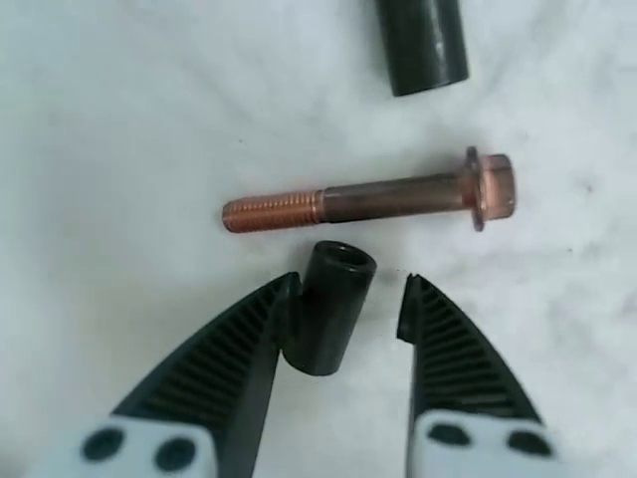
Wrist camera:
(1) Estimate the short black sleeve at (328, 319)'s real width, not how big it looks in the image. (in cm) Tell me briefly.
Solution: Best guess: 1.8 centimetres.
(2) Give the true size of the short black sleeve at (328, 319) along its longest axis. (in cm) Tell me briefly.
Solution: It comes to about 3.9 centimetres.
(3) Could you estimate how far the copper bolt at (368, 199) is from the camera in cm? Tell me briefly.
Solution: It's about 12.1 centimetres away.
